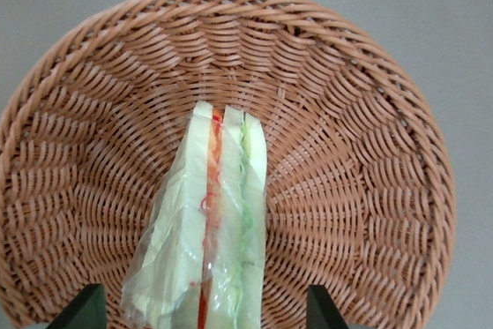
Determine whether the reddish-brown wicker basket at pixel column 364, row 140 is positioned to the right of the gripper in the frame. yep
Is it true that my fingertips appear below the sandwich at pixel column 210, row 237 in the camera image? yep
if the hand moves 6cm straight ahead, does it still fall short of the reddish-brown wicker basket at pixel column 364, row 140 yep
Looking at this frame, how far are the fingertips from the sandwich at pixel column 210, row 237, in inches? about 1.0in
